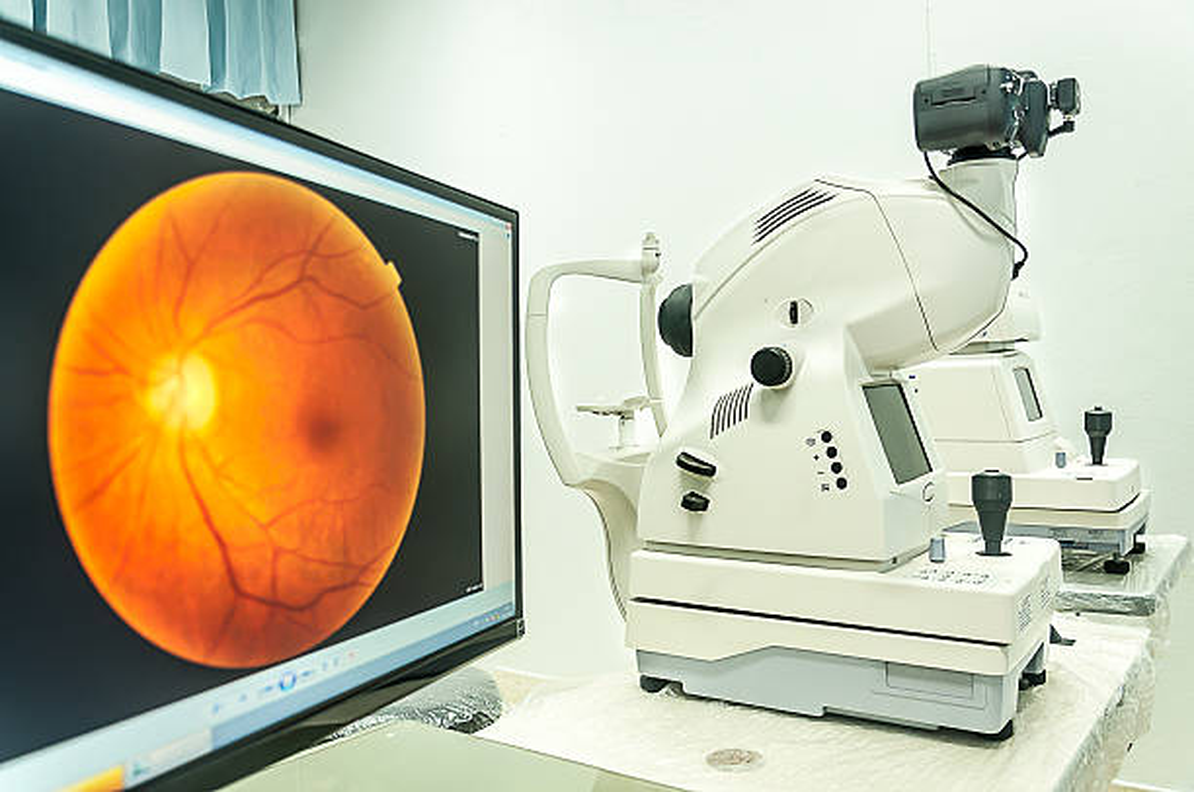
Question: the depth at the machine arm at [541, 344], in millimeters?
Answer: I'd say 1425 millimeters.

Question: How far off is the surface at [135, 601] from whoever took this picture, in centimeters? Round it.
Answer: Looks like 81 centimeters.

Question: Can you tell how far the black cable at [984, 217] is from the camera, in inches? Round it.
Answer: 51 inches or so.

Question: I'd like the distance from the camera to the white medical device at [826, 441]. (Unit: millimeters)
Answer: Estimated at 1288 millimeters.

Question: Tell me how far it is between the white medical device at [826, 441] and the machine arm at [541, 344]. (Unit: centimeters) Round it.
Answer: Roughly 31 centimeters.

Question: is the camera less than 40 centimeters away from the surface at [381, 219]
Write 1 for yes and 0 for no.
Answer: 0

